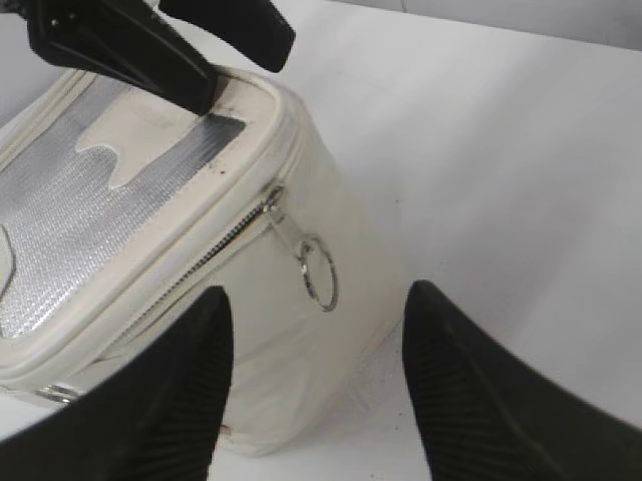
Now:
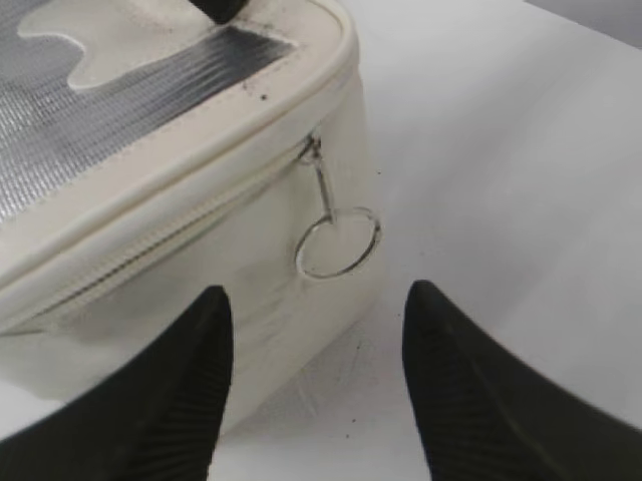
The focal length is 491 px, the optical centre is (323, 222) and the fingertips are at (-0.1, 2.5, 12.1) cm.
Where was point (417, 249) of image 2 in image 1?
[437, 258]
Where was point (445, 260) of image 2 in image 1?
[463, 265]
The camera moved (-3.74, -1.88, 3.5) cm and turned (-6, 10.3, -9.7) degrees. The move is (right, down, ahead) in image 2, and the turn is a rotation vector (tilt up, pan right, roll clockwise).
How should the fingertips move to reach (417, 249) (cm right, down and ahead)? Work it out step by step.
Match in image 1: (437, 258)
Lens distortion: small
With the camera's turn undone = (437, 258) rotated by (6, -10.3, 9.7) degrees = (344, 217)
Parallax in x = 344 − 417 = -73 px
Pixels from centre = 344 − 323 = 21 px
Depth = (focal length × move right − pixels from centre × move ahead) ÷ parallax = (491 × (-3.74) − 21 × 3.5) ÷ (-73) = (-1836.34 − 73.5) ÷ (-73) = -1909.84 ÷ (-73) = 26.2 cm
Right of the camera = (x − centre x) × depth ÷ focal length = (417 − 323) × 26.2 ÷ 491 = 5.0 cm
Down from the camera = (y − centre y) × depth ÷ focal length = (249 − 222) × 26.2 ÷ 491 = 1.4 cm
From the fingertips = (right, down, depth) − fingertips = (5.0, 1.4, 26.2) − (-0.1, 2.5, 12.1) = (5.1, -1.1, 14.1) cm
Is that point where the fingertips would close? no
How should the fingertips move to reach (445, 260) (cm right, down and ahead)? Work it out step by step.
Match in image 1: (463, 265)
Lens distortion: small
With the camera's turn undone = (463, 265) rotated by (6, -10.3, 9.7) degrees = (367, 228)
Parallax in x = 367 − 445 = -78 px
Pixels from centre = 367 − 323 = 44 px
Depth = (focal length × move right − pixels from centre × move ahead) ÷ parallax = (491 × (-3.74) − 44 × 3.5) ÷ (-78) = (-1836.34 − 154) ÷ (-78) = -1990.34 ÷ (-78) = 25.5 cm
Right of the camera = (x − centre x) × depth ÷ focal length = (445 − 323) × 25.5 ÷ 491 = 6.3 cm
Down from the camera = (y − centre y) × depth ÷ focal length = (260 − 222) × 25.5 ÷ 491 = 2.0 cm
From the fingertips = (right, down, depth) − fingertips = (6.3, 2.0, 25.5) − (-0.1, 2.5, 12.1) = (6.4, -0.5, 13.4) cm
Is that point where the fingertips would close? no
